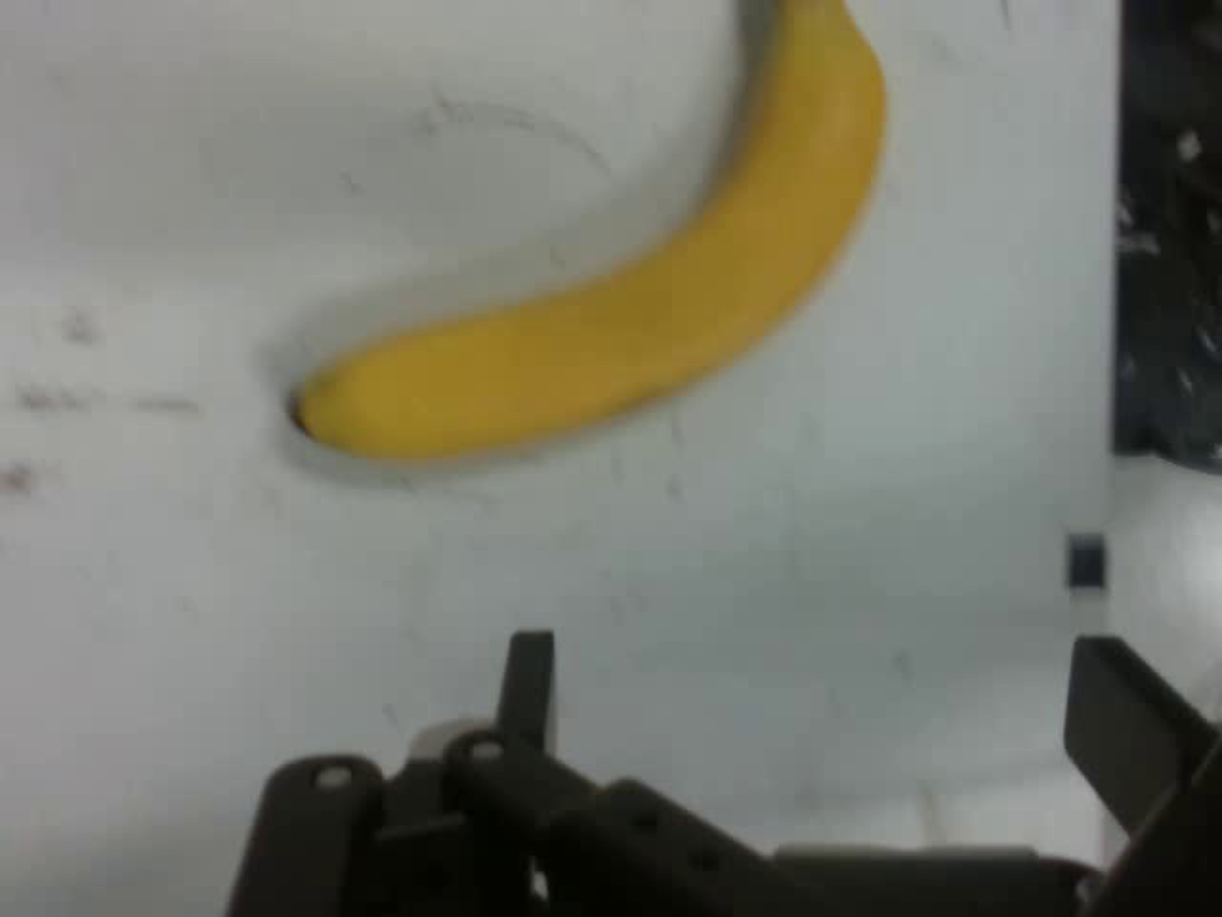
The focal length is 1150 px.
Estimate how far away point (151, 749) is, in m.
0.340
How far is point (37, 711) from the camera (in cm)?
33.3
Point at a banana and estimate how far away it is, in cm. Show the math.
Position in the image: (629, 308)
Edges: (407, 460), (883, 79)
Span in the image = sqrt((883 - 407)^2 + (460 - 79)^2) = 610 px
True span ≈ 16.6 cm
Distance from the camera = focal length * true span / span in the image = 1150 * 16.6 / 610 = 31.3 cm
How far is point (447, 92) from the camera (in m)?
0.319
